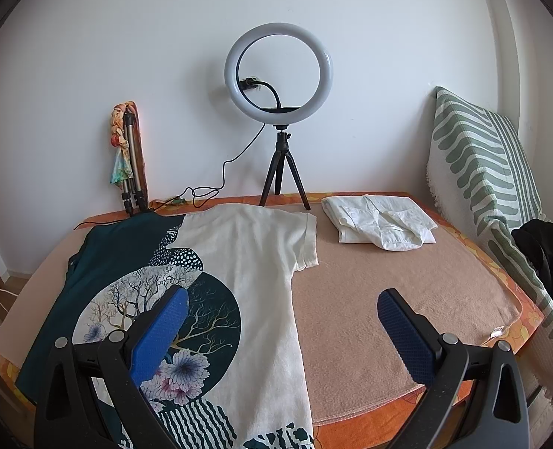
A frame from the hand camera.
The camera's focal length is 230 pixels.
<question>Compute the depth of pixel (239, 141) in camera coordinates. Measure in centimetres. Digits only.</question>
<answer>59.9</answer>
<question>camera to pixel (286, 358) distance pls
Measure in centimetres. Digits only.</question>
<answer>22.2</answer>
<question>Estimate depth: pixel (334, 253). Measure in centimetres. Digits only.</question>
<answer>41.7</answer>
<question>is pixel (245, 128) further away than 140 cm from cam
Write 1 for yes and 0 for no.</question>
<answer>0</answer>
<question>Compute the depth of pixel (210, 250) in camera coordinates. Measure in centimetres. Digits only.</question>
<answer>42.4</answer>
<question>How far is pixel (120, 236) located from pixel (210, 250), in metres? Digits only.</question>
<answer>0.260</answer>
